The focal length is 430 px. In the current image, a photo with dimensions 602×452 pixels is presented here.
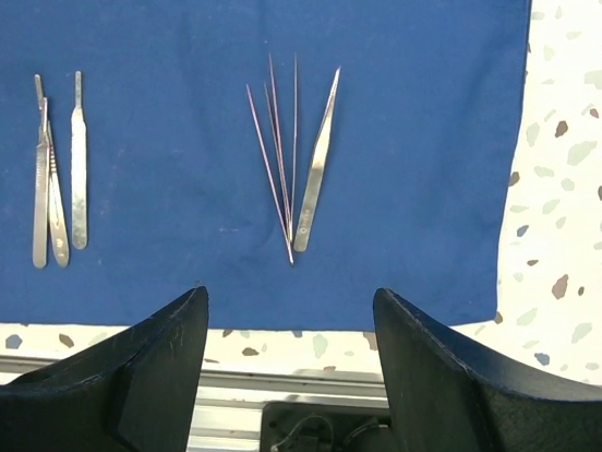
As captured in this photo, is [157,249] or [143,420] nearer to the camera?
[143,420]

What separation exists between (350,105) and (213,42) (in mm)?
103

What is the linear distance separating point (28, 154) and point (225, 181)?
141mm

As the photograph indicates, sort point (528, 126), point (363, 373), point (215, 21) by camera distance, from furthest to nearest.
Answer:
point (363, 373) > point (528, 126) > point (215, 21)

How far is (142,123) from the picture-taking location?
30.3 centimetres

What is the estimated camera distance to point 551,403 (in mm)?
47

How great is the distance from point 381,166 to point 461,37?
102 mm

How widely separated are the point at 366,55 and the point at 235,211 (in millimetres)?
143

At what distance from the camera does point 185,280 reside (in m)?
0.33

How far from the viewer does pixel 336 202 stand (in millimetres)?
319

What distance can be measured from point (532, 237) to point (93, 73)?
1.123ft

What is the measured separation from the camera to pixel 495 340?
1.138ft

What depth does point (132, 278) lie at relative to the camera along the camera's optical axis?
0.33m

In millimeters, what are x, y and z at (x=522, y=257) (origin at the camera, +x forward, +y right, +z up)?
(333, 172, -24)

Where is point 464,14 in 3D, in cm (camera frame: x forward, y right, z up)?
(29.8, 11.1, 14.3)

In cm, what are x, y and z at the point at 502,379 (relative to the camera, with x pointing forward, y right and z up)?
(7.1, 3.4, -2.6)

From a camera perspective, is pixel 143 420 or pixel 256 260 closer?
pixel 143 420

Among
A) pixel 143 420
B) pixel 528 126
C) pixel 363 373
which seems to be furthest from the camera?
pixel 363 373

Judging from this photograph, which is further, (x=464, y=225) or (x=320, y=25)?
(x=464, y=225)

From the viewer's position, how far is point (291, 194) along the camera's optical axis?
31.5 cm

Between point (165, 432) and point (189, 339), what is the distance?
2.8 cm

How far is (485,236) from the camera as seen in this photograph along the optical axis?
1.074 ft

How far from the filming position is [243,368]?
1.134 ft
